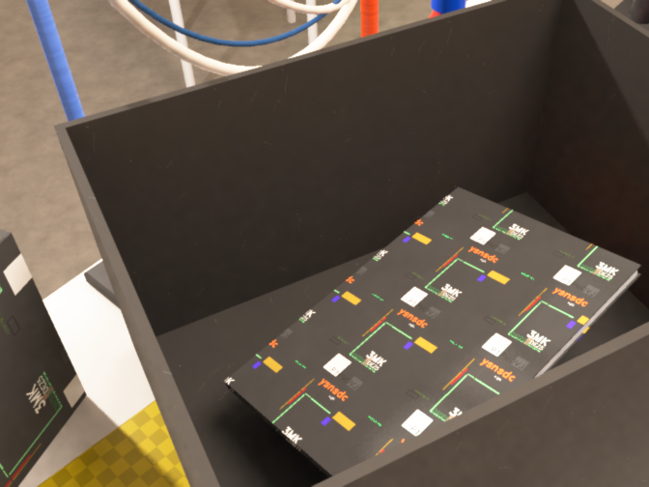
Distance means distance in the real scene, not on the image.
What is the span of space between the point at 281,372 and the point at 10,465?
0.197 meters

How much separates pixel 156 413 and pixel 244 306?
11.7 cm

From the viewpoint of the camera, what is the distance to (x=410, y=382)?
0.500 metres

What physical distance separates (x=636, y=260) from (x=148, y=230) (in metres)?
0.393

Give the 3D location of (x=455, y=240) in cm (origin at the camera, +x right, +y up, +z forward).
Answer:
(10.0, 0.3, 58.8)

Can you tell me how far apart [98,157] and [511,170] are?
382 mm

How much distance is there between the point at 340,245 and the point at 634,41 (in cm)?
28.7

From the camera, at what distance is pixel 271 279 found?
663 mm

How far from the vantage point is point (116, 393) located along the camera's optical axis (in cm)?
61.1

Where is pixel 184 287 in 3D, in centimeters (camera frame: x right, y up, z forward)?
(-11.1, -3.5, 62.2)

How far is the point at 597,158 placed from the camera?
0.633 metres

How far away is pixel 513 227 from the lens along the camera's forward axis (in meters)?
0.582

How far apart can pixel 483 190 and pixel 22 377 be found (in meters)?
0.422

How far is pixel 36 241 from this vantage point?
1.959m

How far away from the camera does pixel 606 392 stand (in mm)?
375

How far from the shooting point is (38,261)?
190.8cm

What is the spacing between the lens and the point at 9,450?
538mm

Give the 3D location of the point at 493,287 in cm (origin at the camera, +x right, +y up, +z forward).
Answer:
(12.0, -3.1, 54.1)
